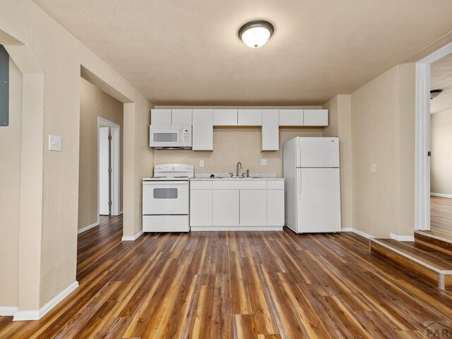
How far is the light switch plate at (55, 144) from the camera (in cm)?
176.2
